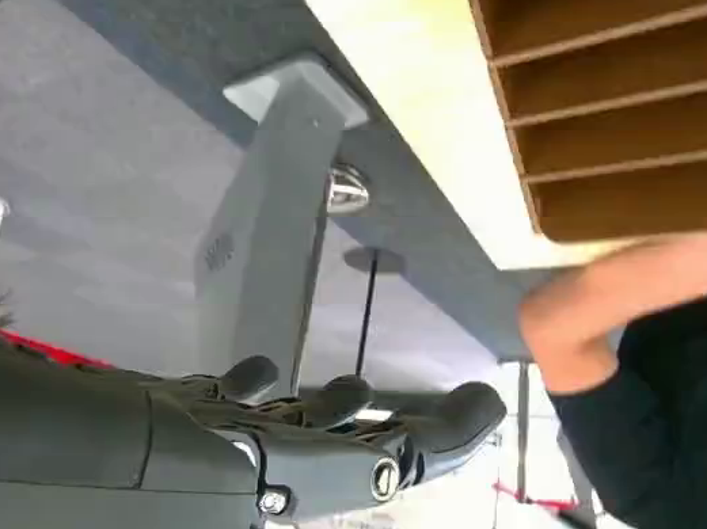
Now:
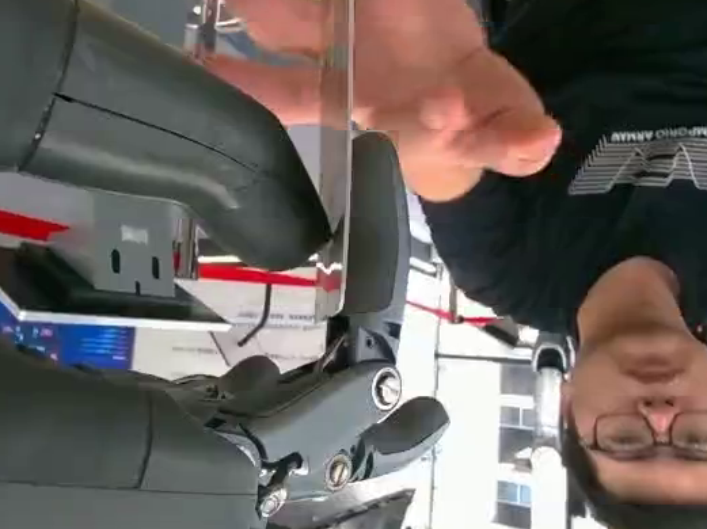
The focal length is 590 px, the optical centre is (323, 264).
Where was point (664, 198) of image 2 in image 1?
out of view
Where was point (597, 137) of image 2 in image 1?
out of view
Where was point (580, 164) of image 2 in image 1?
out of view
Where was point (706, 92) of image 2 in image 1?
out of view
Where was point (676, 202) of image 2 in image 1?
out of view
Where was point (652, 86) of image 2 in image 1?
out of view
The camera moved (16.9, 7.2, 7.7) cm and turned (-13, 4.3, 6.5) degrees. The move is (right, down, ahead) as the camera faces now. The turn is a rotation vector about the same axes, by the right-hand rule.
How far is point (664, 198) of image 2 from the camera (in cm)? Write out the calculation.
Match in image 1: out of view, so can't triangulate
Depth by eye ≈ 73.3 cm
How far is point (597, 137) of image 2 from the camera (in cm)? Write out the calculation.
Match in image 1: out of view, so can't triangulate
Depth by eye ≈ 73.9 cm
